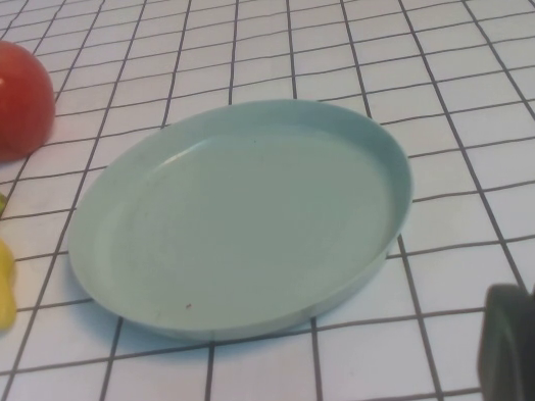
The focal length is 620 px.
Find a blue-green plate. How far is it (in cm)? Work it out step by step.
Position in the image: (126, 287)
Opposite edges: (71, 259), (411, 183)
Size in the image = √((411 − 71)² + (259 − 183)²) = 348 px
True size ≈ 19.6 cm
Depth = focal length × true size / size in the image = 620 × 19.6 / 348 = 34.9 cm
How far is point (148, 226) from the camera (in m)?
0.379
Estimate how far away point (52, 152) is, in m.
0.464
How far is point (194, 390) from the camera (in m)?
0.293
